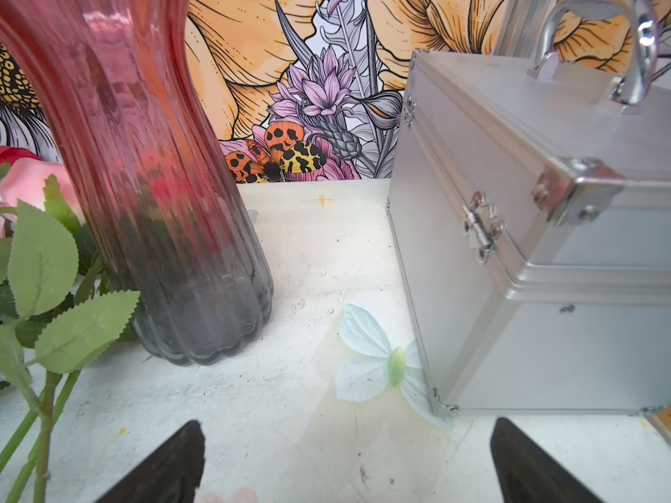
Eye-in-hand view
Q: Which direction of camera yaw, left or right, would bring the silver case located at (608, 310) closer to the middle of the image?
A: Right.
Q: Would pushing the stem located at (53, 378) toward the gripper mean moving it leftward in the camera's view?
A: No.
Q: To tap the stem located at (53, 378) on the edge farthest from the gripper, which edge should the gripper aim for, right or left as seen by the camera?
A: Left.
